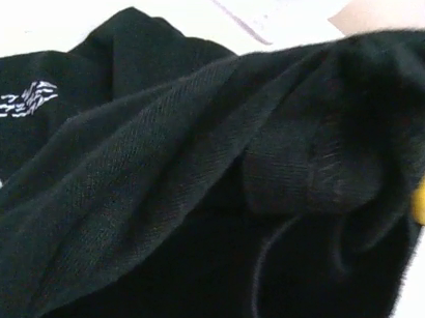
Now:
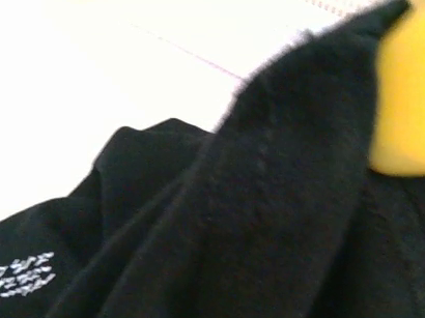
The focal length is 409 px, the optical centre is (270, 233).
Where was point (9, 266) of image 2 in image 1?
[20, 96]
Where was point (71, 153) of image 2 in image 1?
[64, 22]
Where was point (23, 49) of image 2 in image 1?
out of view
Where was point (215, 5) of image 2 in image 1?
out of view
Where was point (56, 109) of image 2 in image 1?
out of view
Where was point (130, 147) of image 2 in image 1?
[130, 29]
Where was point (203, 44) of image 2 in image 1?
out of view
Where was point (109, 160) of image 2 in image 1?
[112, 34]
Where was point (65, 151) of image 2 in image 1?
[59, 19]
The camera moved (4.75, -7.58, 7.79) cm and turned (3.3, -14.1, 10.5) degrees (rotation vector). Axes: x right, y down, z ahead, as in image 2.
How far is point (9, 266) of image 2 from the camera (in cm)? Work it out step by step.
Same point in image 1: (20, 96)
Lens distortion: small
With the camera's turn undone = (20, 96) rotated by (-3.3, 14.1, -10.5) degrees = (129, 168)
Shift in x = 129 - 9 = 120 px
Pixels from centre = 129 - 270 = -141 px
Depth = (focal length · move right - pixels from centre · move ahead) / shift = (409 · 4.75 - (-141) · 7.79) / 120 = (1942.75 - (-1098.39)) / 120 = 3041.14 / 120 = 25.3 cm
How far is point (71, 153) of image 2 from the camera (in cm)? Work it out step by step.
Same point in image 1: (64, 22)
Lens distortion: small
With the camera's turn undone = (64, 22) rotated by (-3.3, 14.1, -10.5) degrees = (153, 96)
Shift in x = 153 - 71 = 82 px
Pixels from centre = 153 - 270 = -117 px
Depth = (focal length · move right - pixels from centre · move ahead) / shift = (409 · 4.75 - (-117) · 7.79) / 82 = (1942.75 - (-911.43)) / 82 = 2854.18 / 82 = 34.8 cm
